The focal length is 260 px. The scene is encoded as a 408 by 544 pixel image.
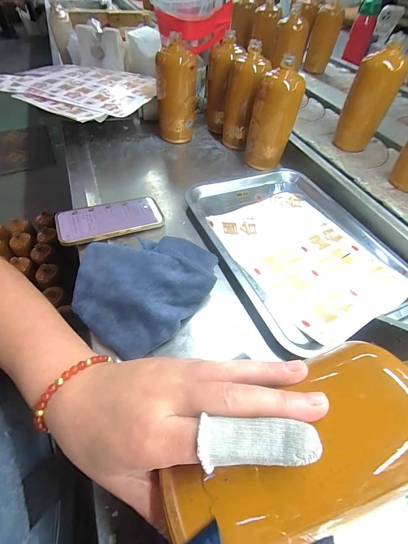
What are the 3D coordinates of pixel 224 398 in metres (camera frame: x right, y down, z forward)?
(0.011, 0.071, 0.145)

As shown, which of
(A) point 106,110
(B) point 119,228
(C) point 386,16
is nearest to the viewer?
(B) point 119,228

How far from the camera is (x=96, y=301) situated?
12.08 inches

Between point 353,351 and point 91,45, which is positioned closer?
point 353,351

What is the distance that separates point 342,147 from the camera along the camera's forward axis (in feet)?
2.04

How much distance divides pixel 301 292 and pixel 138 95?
0.56 metres

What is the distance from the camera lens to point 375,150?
0.61 meters

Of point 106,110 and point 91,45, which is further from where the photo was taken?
point 91,45

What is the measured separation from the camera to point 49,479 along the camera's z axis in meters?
0.22

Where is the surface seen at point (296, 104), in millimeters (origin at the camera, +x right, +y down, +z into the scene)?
(183, -330, 516)

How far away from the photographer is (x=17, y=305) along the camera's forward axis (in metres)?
0.24

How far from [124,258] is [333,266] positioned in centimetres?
31.1

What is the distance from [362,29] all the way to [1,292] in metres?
1.52

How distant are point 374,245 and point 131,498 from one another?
46.7 centimetres

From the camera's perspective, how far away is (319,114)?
73.9 centimetres

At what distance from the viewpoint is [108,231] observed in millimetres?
392

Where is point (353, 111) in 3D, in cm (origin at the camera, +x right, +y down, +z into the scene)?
(32.2, -34.5, 56.3)

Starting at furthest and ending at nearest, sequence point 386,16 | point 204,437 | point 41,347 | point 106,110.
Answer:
point 386,16
point 106,110
point 41,347
point 204,437

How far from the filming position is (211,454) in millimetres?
133

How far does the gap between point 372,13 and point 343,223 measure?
1127 mm

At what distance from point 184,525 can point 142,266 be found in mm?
226

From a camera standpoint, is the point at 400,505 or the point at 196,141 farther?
the point at 196,141

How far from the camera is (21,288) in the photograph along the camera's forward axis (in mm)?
257
